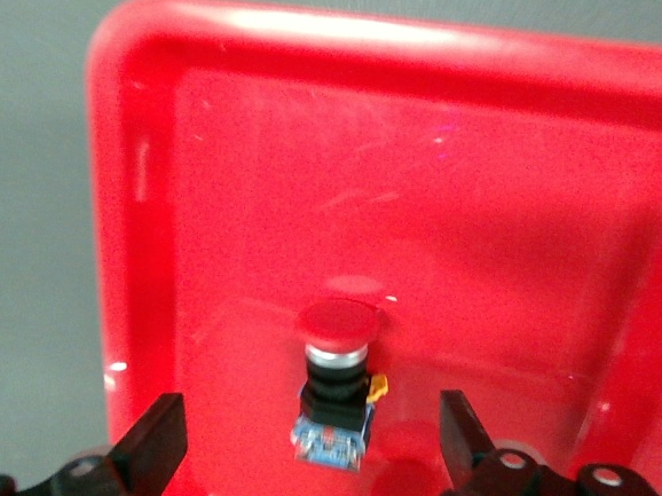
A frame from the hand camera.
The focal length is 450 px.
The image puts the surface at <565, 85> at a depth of 0.15 meters.
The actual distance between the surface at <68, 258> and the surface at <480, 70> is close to 0.24 meters.
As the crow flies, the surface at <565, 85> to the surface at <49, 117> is 0.24 meters.
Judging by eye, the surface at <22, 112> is 0.23 meters from the camera.
